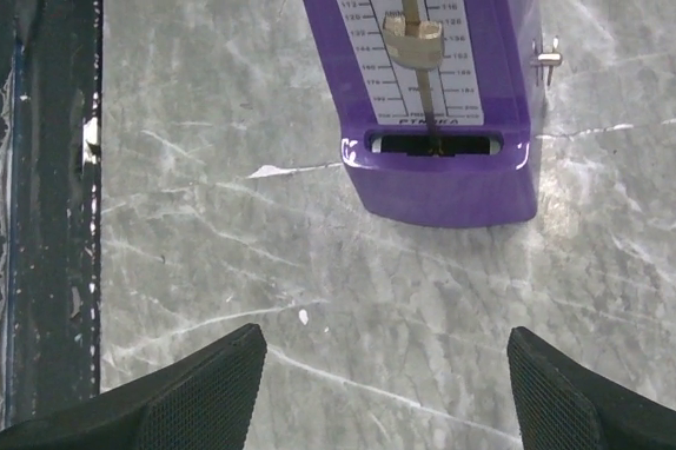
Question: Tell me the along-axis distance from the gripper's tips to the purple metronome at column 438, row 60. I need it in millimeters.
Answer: 86 millimeters ahead.

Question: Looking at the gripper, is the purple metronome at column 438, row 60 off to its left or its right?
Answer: I'd say right.

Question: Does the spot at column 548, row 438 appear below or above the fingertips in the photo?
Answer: In the photo, the spot at column 548, row 438 is below the fingertips.

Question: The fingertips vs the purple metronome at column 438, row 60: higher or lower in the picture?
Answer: The fingertips are lower in the picture.

